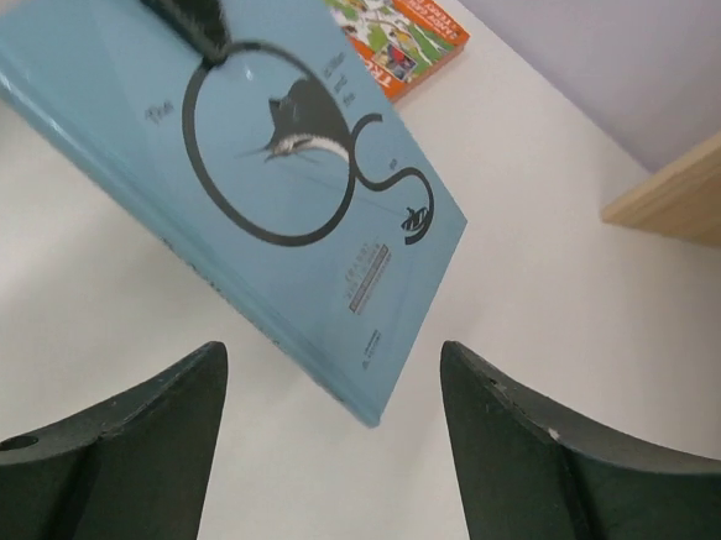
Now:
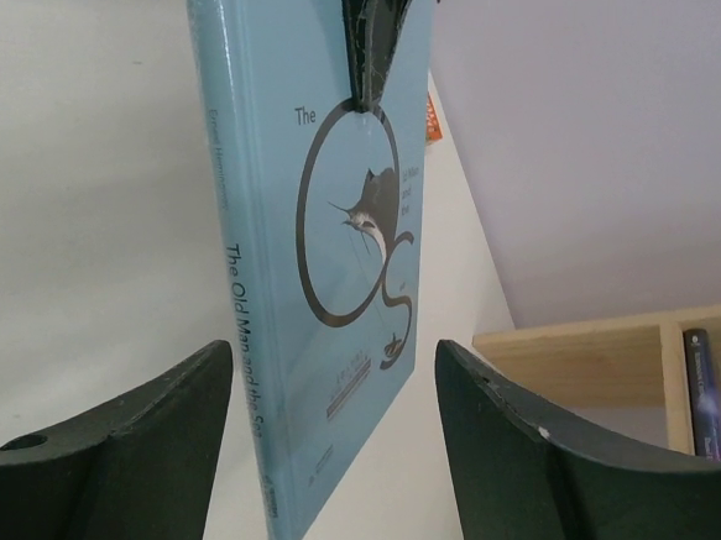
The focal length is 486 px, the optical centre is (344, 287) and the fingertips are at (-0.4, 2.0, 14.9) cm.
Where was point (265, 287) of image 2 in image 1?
[217, 262]
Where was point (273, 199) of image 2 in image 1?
[173, 191]
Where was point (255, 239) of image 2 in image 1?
[175, 229]
